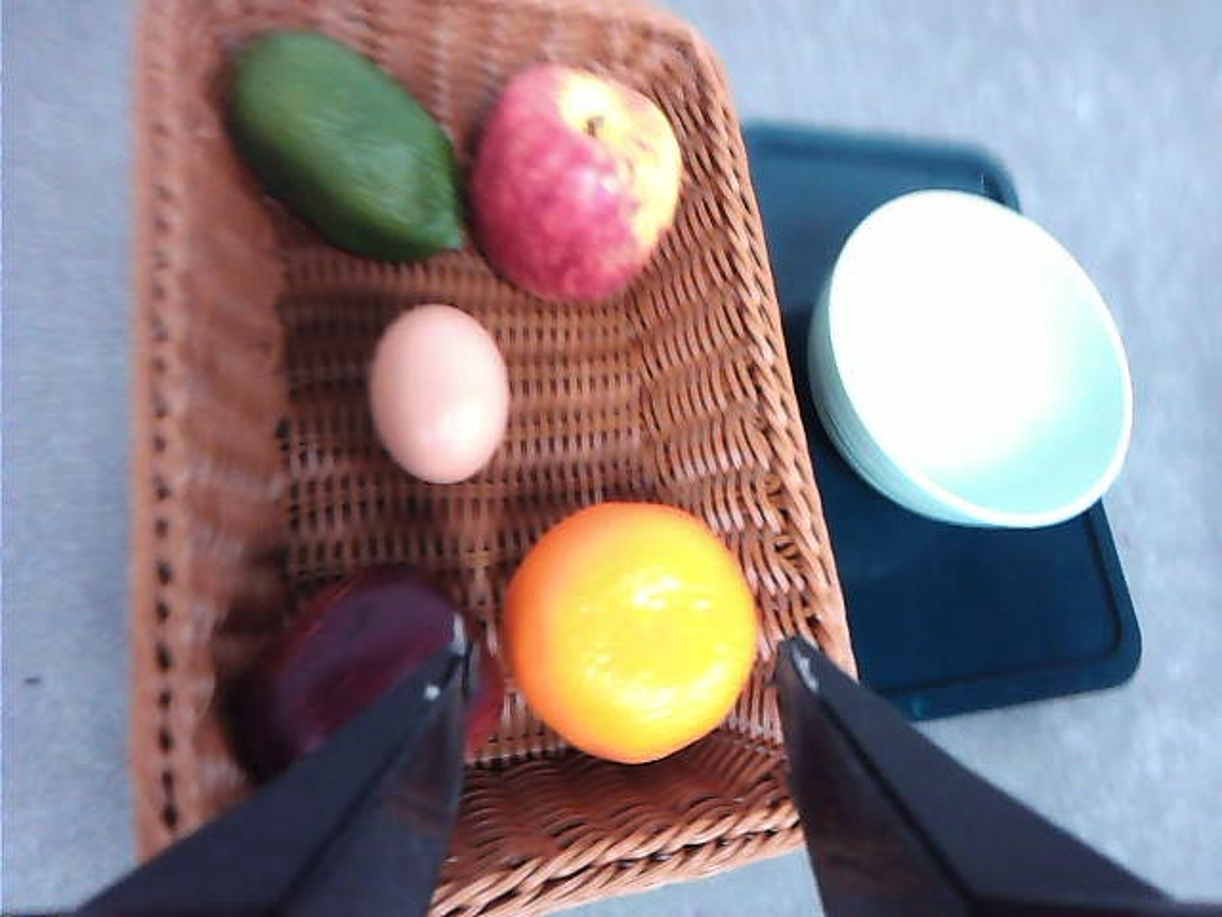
**After mirroring the image left-to-right, which would appear higher, the dark purple fruit at (354, 660) or the green fruit at (346, 144)?**
The green fruit

**Is it accurate to tell a viewer of this photo that the apple sits on the right side of the dark purple fruit at (354, 660)?**
Yes

**If you scatter-plot the objects' pixel coordinates on matplotlib's default y-up axes without inverting them, which of the dark purple fruit at (354, 660) or the egg at (442, 392) is plotted higher?**
The dark purple fruit

**If a robot correctly reported which side of the green fruit at (346, 144) the apple is on, what did it report, right or left?**
Right

**If a loop walks image rows from top to bottom, which of the egg at (442, 392) or the green fruit at (346, 144) does it hit first?**
The green fruit

**If the green fruit at (346, 144) were nudged toward the picture's centre line, which way would it travel, right or left?**
Right

